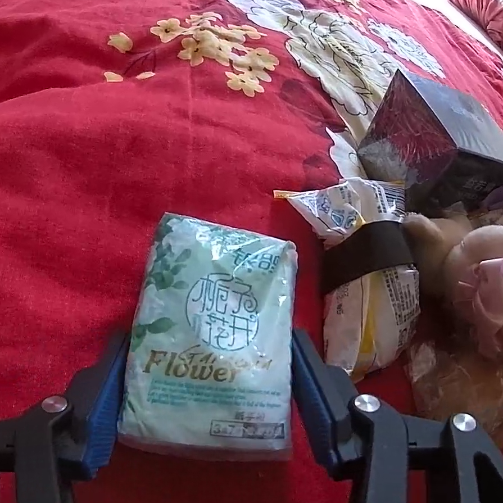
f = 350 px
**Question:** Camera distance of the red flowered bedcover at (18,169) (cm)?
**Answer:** The camera is 12.6 cm from the red flowered bedcover at (18,169).

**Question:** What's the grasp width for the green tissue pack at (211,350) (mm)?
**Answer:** It's about 48 mm across.

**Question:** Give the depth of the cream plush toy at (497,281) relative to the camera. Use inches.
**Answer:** I'd say 3.6 in.

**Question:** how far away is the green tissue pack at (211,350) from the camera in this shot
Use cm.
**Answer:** 9.3 cm, roughly.

